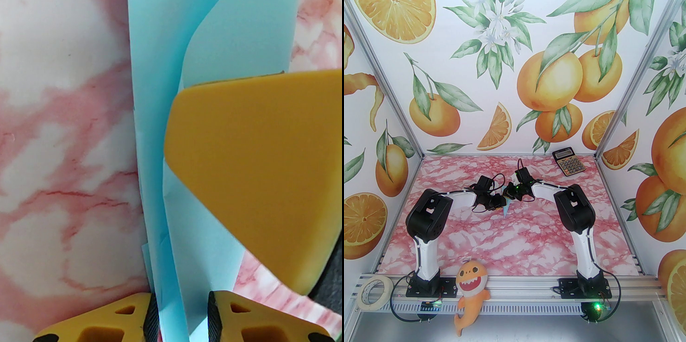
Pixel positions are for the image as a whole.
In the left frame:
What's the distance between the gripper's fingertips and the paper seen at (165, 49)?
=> Roughly 7 centimetres.
